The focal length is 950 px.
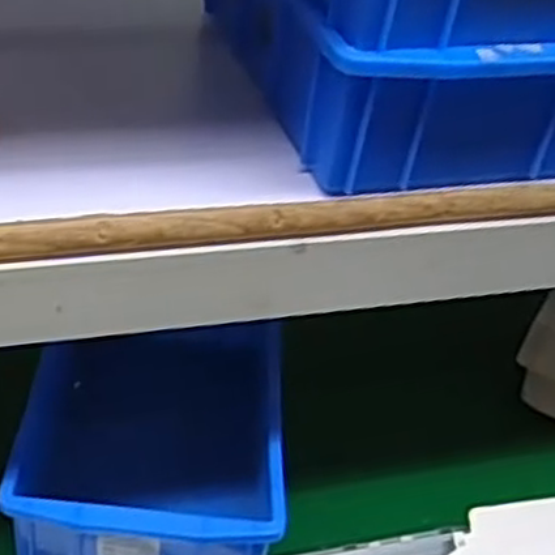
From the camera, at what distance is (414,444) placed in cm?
62.3

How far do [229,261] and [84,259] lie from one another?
0.06 meters

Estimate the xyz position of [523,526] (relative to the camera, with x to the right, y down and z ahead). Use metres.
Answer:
(0.128, 0.131, 0.521)

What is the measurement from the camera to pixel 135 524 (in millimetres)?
434

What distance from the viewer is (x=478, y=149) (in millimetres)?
380

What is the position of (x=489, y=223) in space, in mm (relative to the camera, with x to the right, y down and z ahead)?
(87, -23, 402)

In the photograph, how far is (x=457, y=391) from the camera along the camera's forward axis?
2.034ft

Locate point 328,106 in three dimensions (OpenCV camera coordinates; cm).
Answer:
(1.8, -6.3, 34.9)

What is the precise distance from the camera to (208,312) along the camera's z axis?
14.30 inches

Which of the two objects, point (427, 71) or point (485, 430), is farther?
point (485, 430)

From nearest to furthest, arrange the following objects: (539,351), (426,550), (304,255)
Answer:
(304,255) → (426,550) → (539,351)

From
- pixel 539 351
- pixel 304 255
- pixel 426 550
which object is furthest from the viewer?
pixel 539 351

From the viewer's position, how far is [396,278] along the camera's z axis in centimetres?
39.1

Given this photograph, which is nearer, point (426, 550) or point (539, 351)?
point (426, 550)

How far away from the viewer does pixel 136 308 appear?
35.6 centimetres

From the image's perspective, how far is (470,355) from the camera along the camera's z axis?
61.8 centimetres

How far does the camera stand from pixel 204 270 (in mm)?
358

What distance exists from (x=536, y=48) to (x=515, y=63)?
1.2 cm

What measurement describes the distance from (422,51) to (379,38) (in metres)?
0.02

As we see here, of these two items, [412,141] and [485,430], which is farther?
[485,430]

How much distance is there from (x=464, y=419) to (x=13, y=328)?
1.159 feet

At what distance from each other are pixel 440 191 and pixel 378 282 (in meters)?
0.04
